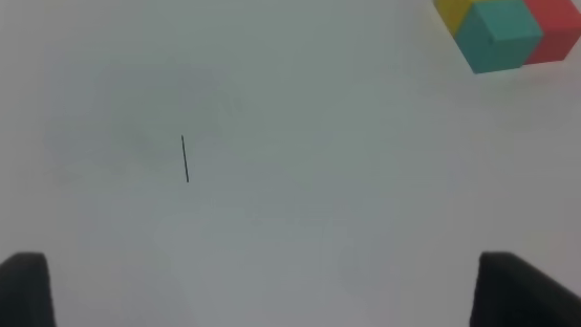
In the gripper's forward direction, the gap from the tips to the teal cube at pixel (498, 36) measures 34 cm.
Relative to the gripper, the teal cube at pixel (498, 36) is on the right.
